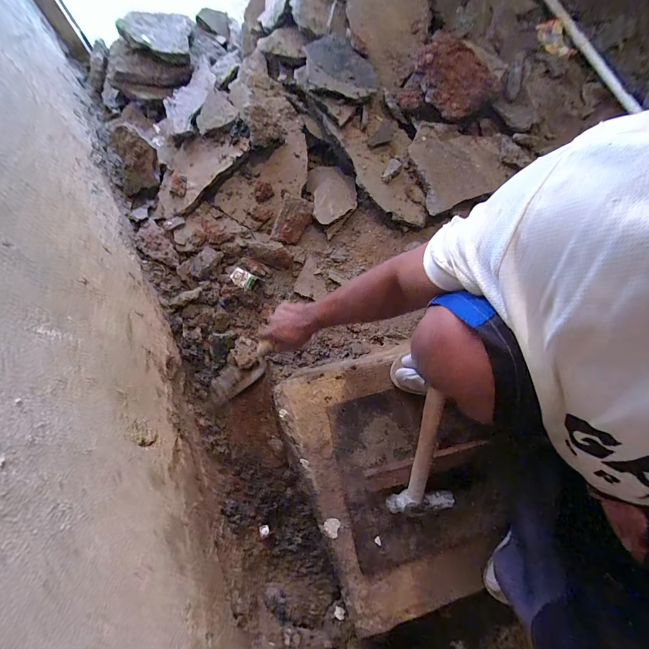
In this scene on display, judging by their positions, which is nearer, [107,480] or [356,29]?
[107,480]

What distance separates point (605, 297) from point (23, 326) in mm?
505

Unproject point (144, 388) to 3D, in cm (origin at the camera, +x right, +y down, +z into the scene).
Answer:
(-30.5, 10.8, 53.7)

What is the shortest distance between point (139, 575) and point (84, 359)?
266 mm

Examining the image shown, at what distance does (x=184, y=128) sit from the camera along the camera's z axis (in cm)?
82.4

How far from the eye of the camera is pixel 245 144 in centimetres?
79.9

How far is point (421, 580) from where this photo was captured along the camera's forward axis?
582 millimetres

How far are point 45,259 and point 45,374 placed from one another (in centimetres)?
17.6

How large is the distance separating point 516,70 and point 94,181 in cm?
104.4

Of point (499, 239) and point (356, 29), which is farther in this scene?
point (356, 29)

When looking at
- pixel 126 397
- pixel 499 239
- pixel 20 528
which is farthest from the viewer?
pixel 126 397

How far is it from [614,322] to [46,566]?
1.448 ft

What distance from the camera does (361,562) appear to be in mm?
579

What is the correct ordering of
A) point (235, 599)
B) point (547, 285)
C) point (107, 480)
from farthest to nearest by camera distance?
point (235, 599), point (107, 480), point (547, 285)

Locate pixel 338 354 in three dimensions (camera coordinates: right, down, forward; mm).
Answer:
(36, 75, 800)

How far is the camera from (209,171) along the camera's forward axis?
0.817 m

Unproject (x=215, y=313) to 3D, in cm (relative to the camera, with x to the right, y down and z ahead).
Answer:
(-26.7, -2.8, 77.7)

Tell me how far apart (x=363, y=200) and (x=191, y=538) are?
2.767 feet

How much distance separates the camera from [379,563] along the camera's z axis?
577 mm

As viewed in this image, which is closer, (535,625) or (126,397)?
(535,625)

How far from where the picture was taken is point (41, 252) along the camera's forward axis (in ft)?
1.387

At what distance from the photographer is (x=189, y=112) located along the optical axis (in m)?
0.824

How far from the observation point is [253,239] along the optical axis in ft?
2.722
